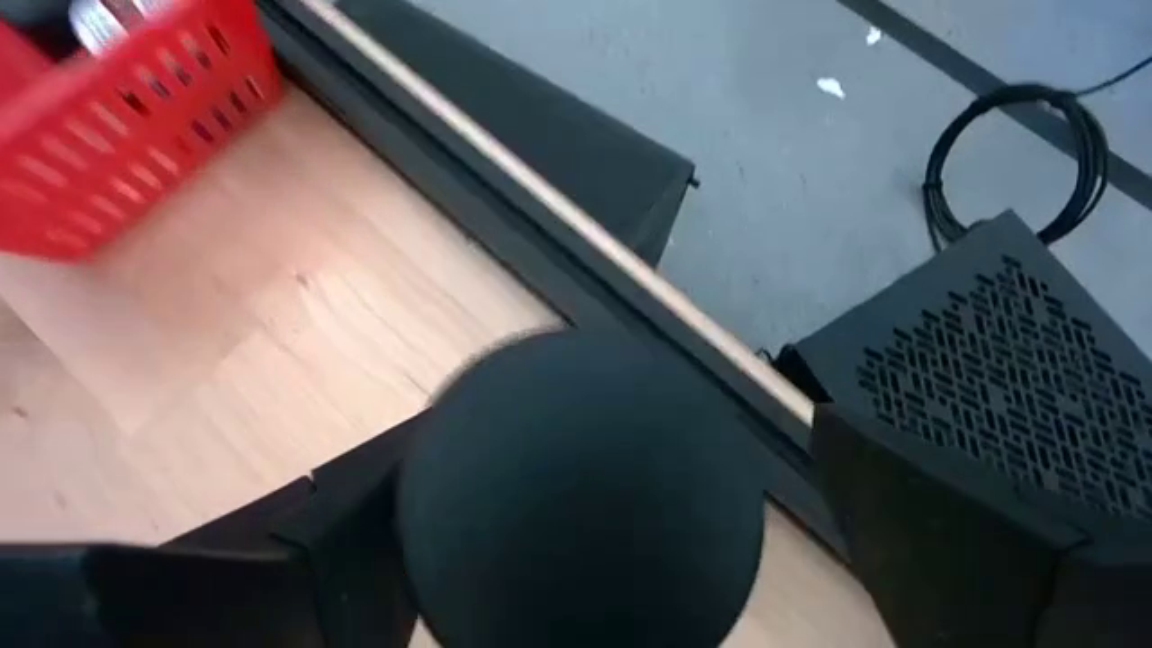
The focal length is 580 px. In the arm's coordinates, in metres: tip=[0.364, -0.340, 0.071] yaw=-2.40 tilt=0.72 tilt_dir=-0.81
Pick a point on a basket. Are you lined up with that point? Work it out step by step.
Basket: pixel (117, 119)
Going straight down, the gripper lands at: (635, 425)
Gap right in the image ~ -0.132 m
Gap up in the image ~ 0.081 m
Image right, in the arm's axes = (cos(yaw), sin(yaw)) = (cos(-2.40), sin(-2.40)) = (-0.737, -0.675)
Image up, in the arm's axes = (-sin(yaw), cos(yaw)) = (0.675, -0.737)
Move = gap right * image right + gap up * image up = -0.132 * (-0.737, -0.675) + 0.081 * (0.675, -0.737) = (0.152, 0.029) m
Goal = tip + move = (0.364, -0.340) + (0.152, 0.029) = (0.516, -0.311) m
Length of the move = sqrt(0.152**2 + 0.029**2) = 0.155 m
Lined up (within 0.02 m)? 0.155 >= 0.02, so no
